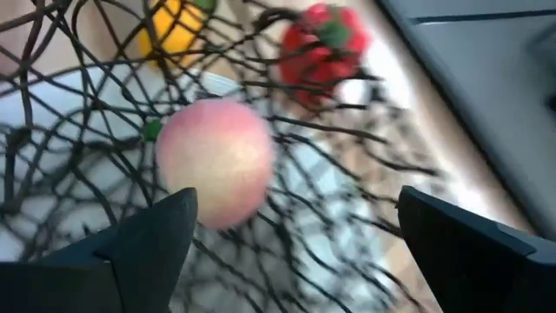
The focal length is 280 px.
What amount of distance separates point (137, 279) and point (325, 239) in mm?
194

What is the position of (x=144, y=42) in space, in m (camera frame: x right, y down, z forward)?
(-0.117, -0.103, 0.252)

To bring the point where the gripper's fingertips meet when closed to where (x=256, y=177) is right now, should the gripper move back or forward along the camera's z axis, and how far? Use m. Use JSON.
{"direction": "forward", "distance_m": 0.048}

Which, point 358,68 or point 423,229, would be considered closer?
point 423,229

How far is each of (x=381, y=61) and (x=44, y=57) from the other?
1.188 feet

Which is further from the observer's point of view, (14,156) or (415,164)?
(415,164)

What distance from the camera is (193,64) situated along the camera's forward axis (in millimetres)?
276

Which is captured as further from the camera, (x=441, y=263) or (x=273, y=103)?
(x=273, y=103)

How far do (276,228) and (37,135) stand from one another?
0.20 m

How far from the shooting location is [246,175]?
0.15 metres

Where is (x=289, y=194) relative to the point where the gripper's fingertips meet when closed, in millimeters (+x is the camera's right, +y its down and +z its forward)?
(2, 14, 140)

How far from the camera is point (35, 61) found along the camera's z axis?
9.42 inches

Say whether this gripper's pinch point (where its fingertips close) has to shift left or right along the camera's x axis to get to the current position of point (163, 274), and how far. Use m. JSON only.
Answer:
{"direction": "left", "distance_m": 0.043}

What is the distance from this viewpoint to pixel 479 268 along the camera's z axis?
70 mm

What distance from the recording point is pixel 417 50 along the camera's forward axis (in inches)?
15.00

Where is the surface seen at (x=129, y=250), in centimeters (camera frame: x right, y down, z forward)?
(-3.4, 2.2, 6.5)

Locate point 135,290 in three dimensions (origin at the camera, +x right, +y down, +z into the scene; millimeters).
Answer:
(-34, 32, 67)

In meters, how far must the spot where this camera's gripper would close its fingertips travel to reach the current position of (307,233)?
0.14

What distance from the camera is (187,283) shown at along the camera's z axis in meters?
0.20

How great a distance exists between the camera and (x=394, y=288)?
244 millimetres

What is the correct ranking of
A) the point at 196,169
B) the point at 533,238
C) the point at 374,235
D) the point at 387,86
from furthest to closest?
the point at 387,86
the point at 374,235
the point at 196,169
the point at 533,238

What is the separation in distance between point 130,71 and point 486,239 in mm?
280

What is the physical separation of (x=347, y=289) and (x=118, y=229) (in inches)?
8.14

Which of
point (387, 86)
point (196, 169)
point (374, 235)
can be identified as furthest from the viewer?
point (387, 86)

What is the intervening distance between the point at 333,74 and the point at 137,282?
0.724 ft

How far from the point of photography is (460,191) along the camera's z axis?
31.5cm

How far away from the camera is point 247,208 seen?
160mm
